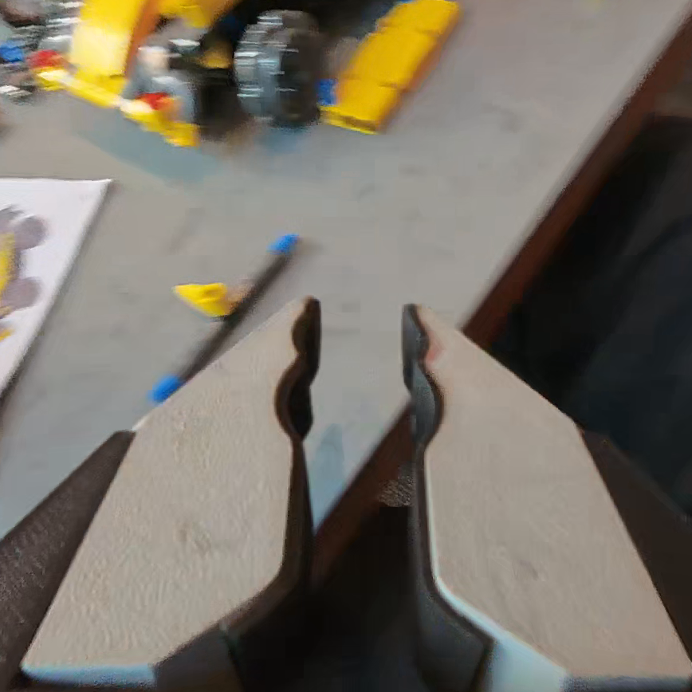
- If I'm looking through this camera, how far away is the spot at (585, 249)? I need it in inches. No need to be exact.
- Roughly 12 inches
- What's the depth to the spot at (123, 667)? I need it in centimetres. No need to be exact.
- Roughly 6 centimetres
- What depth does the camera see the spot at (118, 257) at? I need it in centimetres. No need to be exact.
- Roughly 24 centimetres
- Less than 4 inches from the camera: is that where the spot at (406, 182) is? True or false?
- False
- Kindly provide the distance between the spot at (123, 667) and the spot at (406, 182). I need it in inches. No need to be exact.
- Roughly 8 inches
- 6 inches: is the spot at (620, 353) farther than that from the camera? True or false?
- True
